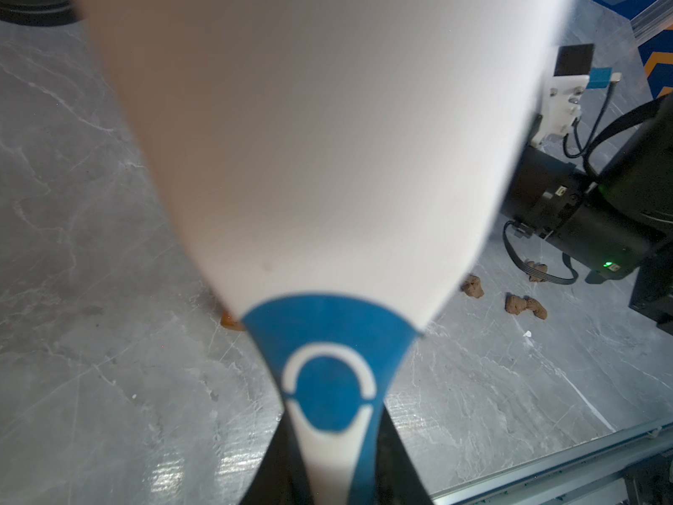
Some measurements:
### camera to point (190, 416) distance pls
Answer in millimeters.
209 mm, roughly.

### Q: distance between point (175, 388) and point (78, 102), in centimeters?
Estimated: 21.9 cm.

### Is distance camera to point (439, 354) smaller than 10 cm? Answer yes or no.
No

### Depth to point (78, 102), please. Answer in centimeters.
Estimated at 21.7 cm.

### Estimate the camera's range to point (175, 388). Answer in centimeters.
Its depth is about 20.8 cm.

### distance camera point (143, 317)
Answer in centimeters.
20.8 cm, roughly.

